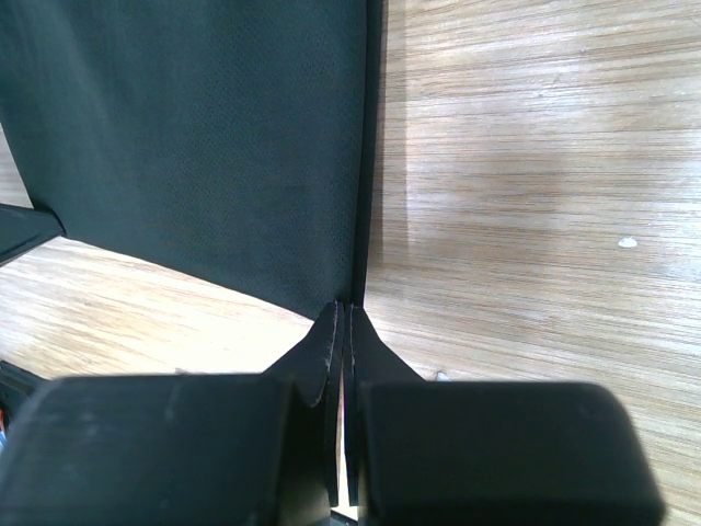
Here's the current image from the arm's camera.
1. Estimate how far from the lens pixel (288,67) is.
14.4 cm.
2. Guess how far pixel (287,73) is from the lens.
14.5 cm.
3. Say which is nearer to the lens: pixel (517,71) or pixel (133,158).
Pixel (517,71).
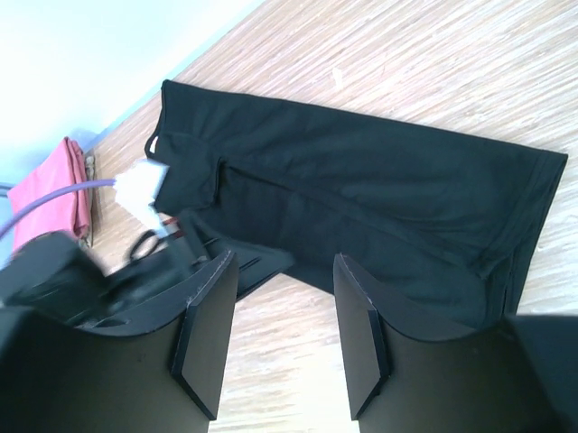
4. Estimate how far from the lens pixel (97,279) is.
27.7 cm.
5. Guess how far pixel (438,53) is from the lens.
37.8 cm.
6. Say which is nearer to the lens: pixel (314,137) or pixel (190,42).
Pixel (314,137).
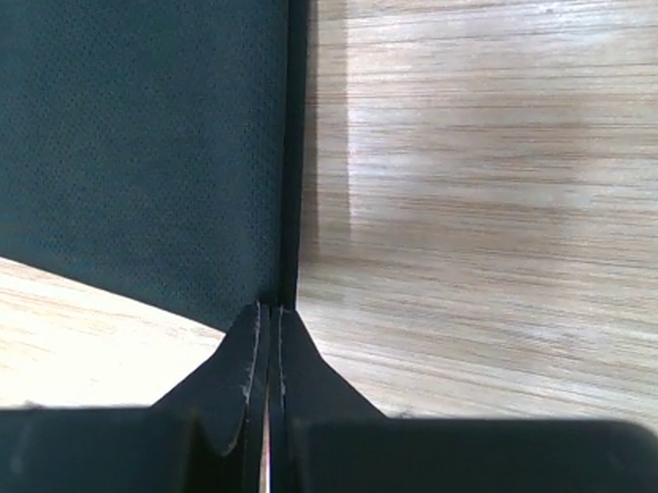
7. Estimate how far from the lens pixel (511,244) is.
13.5 cm.
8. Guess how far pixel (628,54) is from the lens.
11.4 cm.
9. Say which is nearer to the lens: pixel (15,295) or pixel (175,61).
Pixel (175,61).
